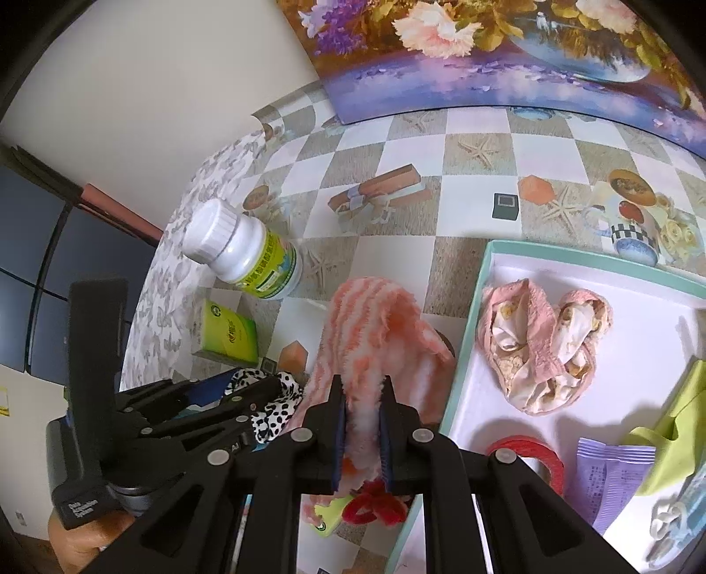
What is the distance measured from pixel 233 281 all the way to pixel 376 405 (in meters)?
0.157

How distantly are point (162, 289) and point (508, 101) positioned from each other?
59.4cm

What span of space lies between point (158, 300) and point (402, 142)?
1.554 feet

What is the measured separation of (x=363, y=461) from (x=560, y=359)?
4.05 inches

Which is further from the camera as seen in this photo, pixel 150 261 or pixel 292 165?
pixel 150 261

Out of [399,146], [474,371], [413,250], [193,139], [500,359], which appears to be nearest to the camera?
[500,359]

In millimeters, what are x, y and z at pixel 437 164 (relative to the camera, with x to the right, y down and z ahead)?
(72, -133, 212)

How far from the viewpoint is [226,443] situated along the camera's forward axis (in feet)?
0.349

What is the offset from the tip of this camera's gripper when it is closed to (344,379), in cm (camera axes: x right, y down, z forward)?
(-0.7, -0.8, -1.8)

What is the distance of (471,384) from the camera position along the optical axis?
15.1 cm

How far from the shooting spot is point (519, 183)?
0.560 ft

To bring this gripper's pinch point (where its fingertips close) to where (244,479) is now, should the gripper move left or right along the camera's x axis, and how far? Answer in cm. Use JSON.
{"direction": "left", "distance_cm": 3.3}

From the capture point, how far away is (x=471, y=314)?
13.6 cm

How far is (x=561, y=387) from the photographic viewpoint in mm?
106

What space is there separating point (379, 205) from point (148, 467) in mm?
246

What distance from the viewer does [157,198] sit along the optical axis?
2.729 ft

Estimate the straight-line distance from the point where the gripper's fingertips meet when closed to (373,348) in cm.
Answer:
2.8

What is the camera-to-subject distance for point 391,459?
68mm

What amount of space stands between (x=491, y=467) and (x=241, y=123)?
0.638 metres

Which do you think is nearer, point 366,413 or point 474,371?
point 366,413

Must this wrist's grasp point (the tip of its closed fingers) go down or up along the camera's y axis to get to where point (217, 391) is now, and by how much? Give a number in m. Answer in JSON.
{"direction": "down", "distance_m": 0.026}

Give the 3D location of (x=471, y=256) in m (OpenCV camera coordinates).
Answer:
(0.081, -0.039, 0.177)

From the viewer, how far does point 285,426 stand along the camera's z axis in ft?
0.510

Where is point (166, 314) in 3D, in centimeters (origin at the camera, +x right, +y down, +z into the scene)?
(-31.9, 0.5, 37.0)

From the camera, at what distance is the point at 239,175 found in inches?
15.34

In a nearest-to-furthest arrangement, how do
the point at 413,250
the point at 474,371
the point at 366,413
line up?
the point at 366,413
the point at 474,371
the point at 413,250

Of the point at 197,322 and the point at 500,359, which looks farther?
the point at 197,322
